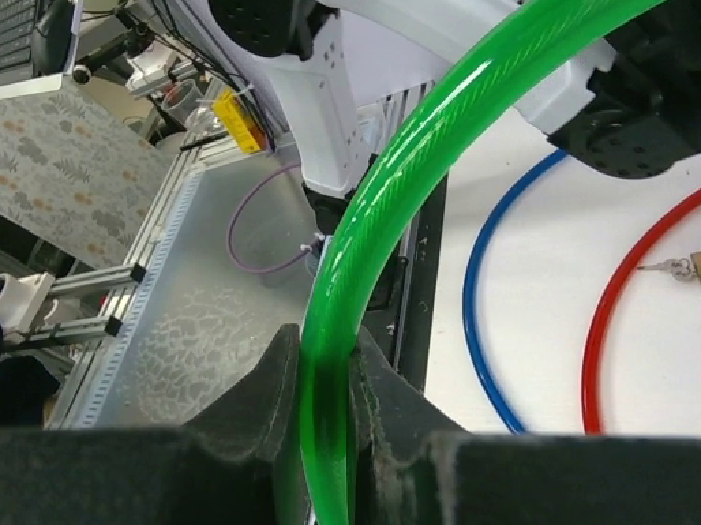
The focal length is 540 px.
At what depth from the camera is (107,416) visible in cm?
75.7

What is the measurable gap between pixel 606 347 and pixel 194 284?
0.593 meters

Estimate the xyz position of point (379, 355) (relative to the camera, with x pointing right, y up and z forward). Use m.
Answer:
(0.006, -0.020, 0.113)

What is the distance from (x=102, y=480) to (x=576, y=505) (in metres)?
0.029

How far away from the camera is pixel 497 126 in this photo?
0.711 metres

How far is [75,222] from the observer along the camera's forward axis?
2.195 meters

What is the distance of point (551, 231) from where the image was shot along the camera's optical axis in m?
0.578

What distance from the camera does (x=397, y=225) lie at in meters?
0.098

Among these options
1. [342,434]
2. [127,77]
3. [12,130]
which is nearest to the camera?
[342,434]

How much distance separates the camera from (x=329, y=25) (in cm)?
39.9

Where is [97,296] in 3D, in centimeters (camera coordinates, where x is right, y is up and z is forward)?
(-47.3, -6.4, 97.7)

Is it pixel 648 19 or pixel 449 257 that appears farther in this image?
pixel 449 257

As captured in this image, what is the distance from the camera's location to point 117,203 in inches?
94.01

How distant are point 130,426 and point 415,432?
74.6cm

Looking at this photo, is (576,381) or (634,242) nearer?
(576,381)

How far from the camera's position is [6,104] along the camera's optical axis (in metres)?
2.050

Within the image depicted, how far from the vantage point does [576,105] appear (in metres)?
0.305

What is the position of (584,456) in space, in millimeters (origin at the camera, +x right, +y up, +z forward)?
(15, -12, 34)

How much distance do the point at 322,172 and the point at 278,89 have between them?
115 millimetres

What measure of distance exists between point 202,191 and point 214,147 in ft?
0.415

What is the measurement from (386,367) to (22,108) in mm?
2495

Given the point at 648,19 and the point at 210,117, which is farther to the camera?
the point at 210,117

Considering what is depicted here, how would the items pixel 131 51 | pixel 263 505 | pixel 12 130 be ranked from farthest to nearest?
pixel 12 130, pixel 131 51, pixel 263 505
